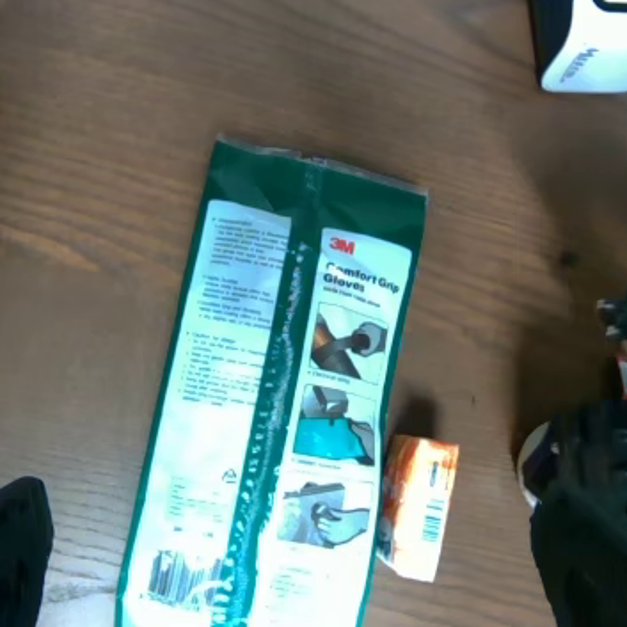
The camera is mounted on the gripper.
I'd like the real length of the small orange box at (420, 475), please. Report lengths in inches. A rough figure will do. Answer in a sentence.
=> I'd put the small orange box at (420, 475) at 3 inches.
